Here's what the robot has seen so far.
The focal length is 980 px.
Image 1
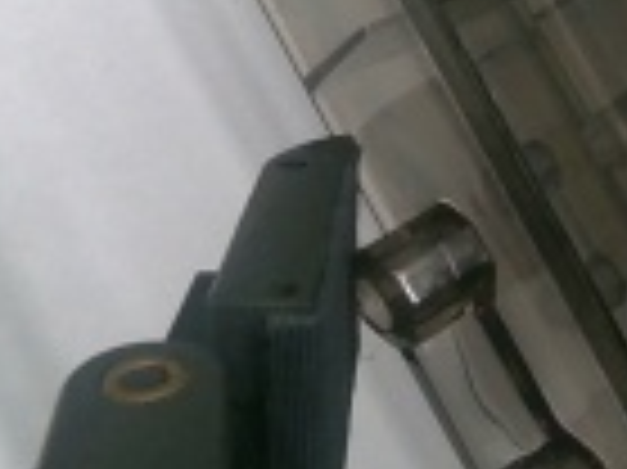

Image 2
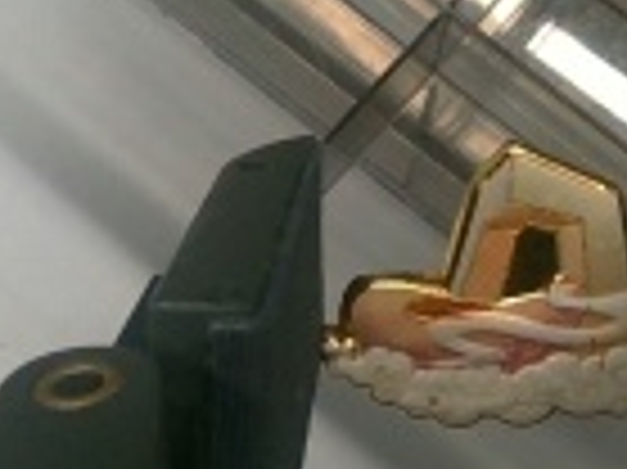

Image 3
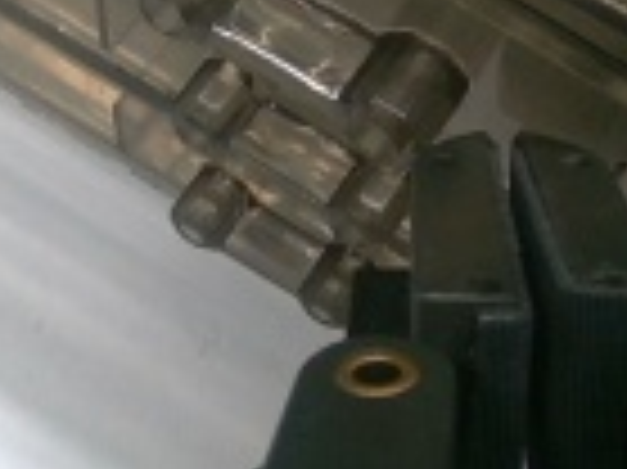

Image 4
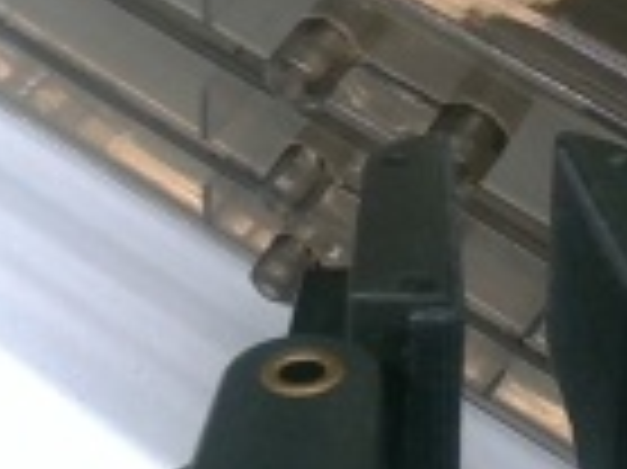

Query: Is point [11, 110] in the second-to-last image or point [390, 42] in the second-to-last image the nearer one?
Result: point [390, 42] in the second-to-last image
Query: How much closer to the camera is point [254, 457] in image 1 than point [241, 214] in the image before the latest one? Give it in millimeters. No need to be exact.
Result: 83mm
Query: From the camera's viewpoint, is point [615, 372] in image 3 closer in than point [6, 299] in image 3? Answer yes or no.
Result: yes
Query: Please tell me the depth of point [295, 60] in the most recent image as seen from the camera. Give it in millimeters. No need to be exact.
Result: 144mm
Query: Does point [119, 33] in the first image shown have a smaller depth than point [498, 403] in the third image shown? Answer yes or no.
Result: no
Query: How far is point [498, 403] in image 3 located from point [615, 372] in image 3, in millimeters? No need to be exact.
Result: 9mm
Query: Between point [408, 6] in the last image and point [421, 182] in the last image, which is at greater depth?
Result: point [408, 6] in the last image
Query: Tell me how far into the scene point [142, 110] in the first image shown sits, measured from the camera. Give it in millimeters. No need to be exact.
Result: 182mm
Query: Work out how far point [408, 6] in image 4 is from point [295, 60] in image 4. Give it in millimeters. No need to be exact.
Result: 22mm
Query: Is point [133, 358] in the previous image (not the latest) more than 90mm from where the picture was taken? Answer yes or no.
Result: yes
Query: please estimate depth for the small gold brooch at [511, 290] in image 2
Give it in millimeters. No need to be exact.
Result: 94mm
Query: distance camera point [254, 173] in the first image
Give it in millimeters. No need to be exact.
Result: 185mm
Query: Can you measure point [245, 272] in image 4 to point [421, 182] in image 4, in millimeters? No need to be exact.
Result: 128mm
